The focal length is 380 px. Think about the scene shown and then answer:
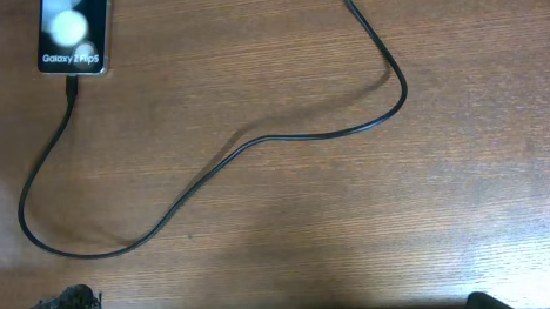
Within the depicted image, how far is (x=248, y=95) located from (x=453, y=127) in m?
0.18

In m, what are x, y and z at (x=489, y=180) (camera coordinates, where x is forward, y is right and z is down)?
(0.314, 0.180, 0.022)

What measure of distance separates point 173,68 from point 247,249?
0.18 metres

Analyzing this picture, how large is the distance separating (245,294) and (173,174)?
12.8cm

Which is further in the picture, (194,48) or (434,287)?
(194,48)

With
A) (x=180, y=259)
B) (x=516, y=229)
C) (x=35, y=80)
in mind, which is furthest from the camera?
(x=35, y=80)

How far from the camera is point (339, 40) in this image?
33.8cm

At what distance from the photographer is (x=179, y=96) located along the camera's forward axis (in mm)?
359

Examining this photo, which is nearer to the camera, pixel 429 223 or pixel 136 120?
pixel 429 223

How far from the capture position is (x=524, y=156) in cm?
31.0

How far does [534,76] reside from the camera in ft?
1.02

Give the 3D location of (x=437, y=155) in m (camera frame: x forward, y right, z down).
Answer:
(0.321, 0.138, 0.001)

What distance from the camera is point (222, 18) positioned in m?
0.36

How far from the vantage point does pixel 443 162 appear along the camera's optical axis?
0.32 meters

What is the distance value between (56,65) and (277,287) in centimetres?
29.7

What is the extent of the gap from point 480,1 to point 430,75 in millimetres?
74

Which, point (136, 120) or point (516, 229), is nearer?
point (516, 229)

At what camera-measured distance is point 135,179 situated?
1.188ft

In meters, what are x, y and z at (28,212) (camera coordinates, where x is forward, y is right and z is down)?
(0.379, -0.244, 0.057)

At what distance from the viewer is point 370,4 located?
33.5 cm

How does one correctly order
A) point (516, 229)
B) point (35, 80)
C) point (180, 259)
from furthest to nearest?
point (35, 80), point (180, 259), point (516, 229)

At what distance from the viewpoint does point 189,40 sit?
14.16 inches

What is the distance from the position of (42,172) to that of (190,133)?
15.7cm
